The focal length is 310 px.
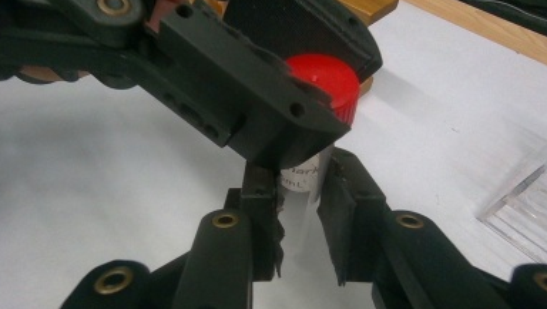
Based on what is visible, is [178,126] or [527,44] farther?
[527,44]

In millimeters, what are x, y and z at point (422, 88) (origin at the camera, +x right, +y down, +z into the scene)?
(139, -61, 290)

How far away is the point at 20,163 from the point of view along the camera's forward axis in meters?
0.234

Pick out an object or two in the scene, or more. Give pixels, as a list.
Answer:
- clear tube [301,181]

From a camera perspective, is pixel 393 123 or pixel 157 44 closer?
pixel 157 44

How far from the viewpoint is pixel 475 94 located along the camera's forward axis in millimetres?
286

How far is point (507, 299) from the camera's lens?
2.37 inches

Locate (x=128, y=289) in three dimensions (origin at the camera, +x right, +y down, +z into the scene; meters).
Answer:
(-0.026, 0.024, 0.054)

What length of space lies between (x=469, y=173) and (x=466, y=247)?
0.062m

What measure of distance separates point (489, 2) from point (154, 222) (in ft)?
6.556

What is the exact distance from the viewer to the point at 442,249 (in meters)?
0.062

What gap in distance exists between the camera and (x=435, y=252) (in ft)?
0.200

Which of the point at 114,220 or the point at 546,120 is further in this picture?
the point at 546,120

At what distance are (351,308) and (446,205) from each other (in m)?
0.101

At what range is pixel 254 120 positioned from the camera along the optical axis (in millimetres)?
64

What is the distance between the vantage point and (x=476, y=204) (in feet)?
0.716

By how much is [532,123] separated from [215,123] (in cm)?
30.6

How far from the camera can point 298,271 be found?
0.620 ft
